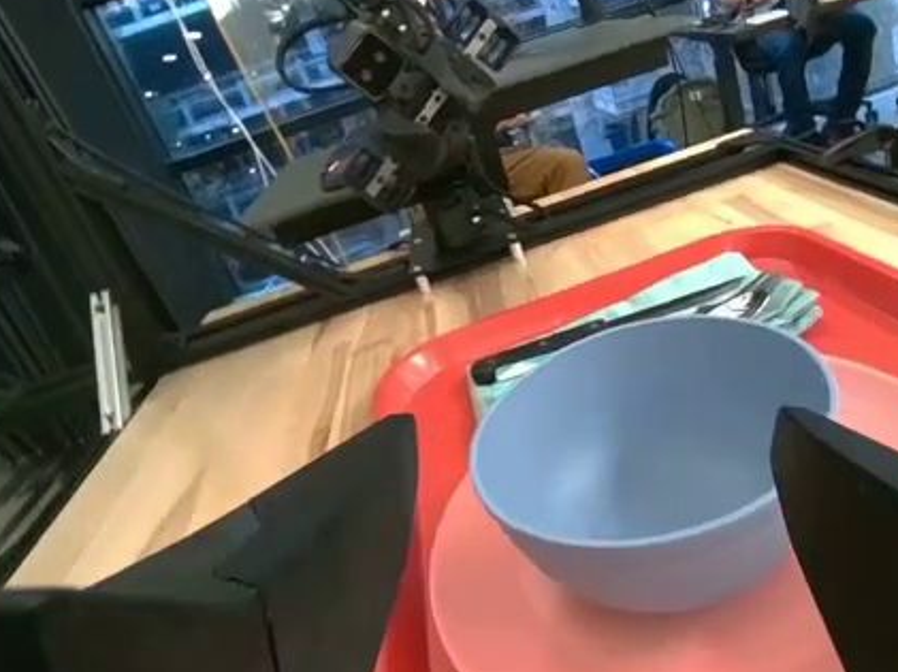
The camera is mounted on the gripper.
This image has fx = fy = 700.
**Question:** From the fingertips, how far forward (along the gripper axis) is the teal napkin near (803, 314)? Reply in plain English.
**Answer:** The approach-axis offset between the TCP and the teal napkin is 12.7 in.

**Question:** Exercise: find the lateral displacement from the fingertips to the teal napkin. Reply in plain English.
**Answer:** The left-right offset of the teal napkin with respect to the end effector is 6.5 in to the right.

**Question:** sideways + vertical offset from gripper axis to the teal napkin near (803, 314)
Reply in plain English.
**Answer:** The in-plane displacement from the gripper axis to the teal napkin near (803, 314) amounts to 6.5 in to the right and 3.9 in down.

